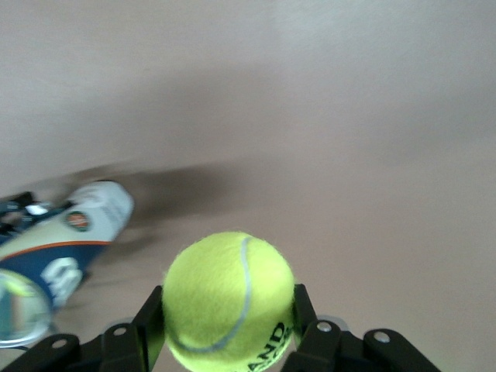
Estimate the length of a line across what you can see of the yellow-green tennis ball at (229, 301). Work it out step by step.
Real size: about 5.9 cm
Edges: (163, 301), (292, 301)
Size in pixels = 292 - 163 = 129 px
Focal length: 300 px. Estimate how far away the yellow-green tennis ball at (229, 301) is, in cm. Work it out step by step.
Distance = focal length * real size / size in pixels = 300 * 5.9 / 129 = 13.7 cm
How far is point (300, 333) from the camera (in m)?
0.122
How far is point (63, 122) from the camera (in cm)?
37.7
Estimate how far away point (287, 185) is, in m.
0.413
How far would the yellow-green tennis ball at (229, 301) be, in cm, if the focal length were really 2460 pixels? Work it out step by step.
Distance = focal length * real size / size in pixels = 2460 * 5.9 / 129 = 112.5 cm
